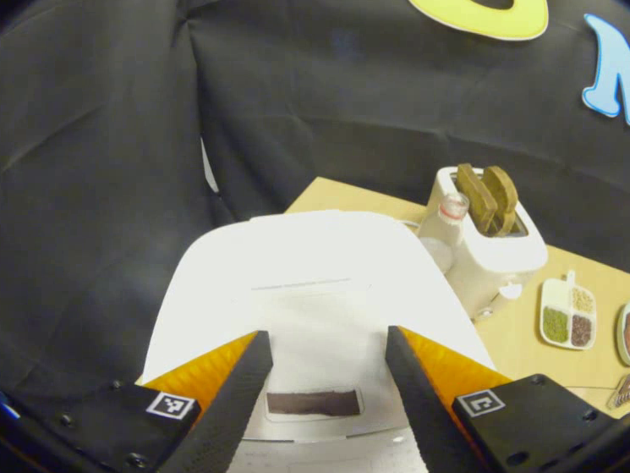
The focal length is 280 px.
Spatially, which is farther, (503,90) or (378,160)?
(378,160)

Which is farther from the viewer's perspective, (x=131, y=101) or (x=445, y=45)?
(x=131, y=101)

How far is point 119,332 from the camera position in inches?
24.99

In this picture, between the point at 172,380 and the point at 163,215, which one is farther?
the point at 163,215

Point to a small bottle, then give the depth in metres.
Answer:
(453, 209), 0.284 metres

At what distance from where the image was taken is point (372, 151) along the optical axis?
24.09 inches

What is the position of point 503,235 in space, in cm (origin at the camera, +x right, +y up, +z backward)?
(27.9, -0.4, -33.1)

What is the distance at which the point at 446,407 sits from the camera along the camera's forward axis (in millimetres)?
70

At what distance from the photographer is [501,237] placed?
32.2 cm

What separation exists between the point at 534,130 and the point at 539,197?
20.9 cm

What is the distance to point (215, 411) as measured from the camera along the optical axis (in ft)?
0.245

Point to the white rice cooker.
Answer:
(309, 284)

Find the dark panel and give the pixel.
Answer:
(313, 402)

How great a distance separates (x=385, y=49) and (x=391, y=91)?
4.33 inches

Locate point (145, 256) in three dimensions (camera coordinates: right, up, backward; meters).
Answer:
(-0.494, -0.075, -0.677)

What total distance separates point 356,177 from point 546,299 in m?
0.573

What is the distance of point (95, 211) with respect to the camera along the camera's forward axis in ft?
1.622

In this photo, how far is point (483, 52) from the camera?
32.7 cm

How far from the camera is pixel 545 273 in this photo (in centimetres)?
43.7

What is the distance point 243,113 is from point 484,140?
2.017ft
